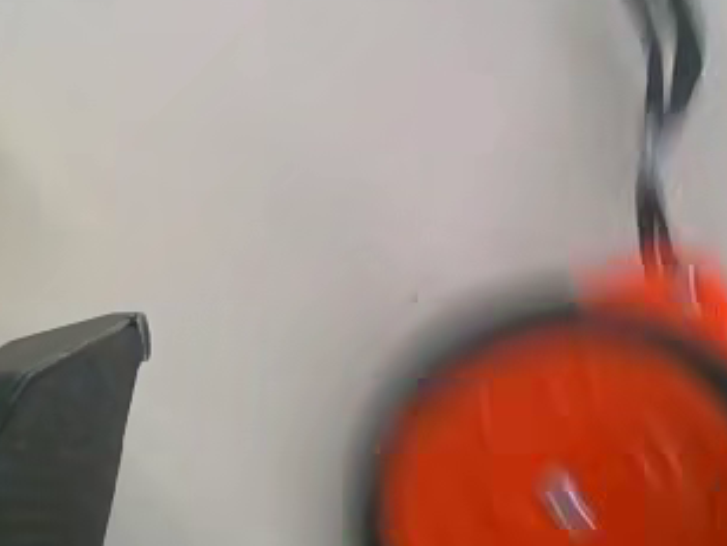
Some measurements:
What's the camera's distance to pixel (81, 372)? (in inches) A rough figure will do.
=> Somewhere near 3 in.
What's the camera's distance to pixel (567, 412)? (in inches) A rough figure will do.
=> Somewhere near 4 in.
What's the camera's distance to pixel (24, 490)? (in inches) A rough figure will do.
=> Somewhere near 3 in.
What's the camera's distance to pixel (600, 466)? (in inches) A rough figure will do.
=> Somewhere near 4 in.
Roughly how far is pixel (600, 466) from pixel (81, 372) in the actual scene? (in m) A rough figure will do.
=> ~0.05 m
